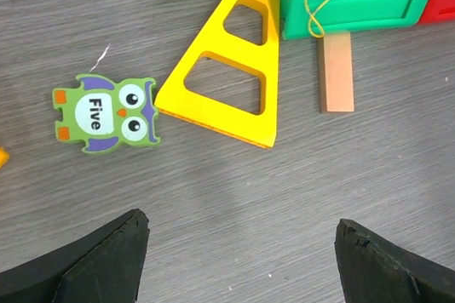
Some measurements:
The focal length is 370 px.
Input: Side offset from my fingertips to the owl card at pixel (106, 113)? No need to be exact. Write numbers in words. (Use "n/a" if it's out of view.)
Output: Left by nine centimetres
